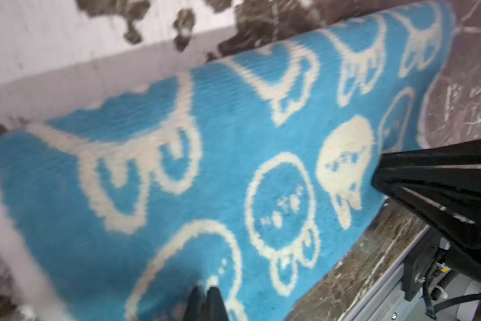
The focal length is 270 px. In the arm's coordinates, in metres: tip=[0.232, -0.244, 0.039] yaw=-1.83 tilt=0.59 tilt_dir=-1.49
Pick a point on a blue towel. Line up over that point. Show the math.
Blue towel: at (204, 182)
Going straight down, the gripper lands at: (185, 283)
Error right in the image ≈ 0.010 m
Error up in the image ≈ 0.036 m
Image right, in the arm's axes = (cos(yaw), sin(yaw)) = (cos(-1.83), sin(-1.83)) = (-0.256, -0.967)
Image up, in the arm's axes = (-sin(yaw), cos(yaw)) = (0.967, -0.256)
Move = error right × image right + error up × image up = 0.010 × (-0.256, -0.967) + 0.036 × (0.967, -0.256) = (0.032, -0.019) m
New position = tip + move = (0.232, -0.244) + (0.032, -0.019) = (0.264, -0.263) m
Length of the move = √(0.032² + (-0.019)²) = 0.037 m
Lined up to begin with (within 0.02 m)? 0.037 ≥ 0.02, so no
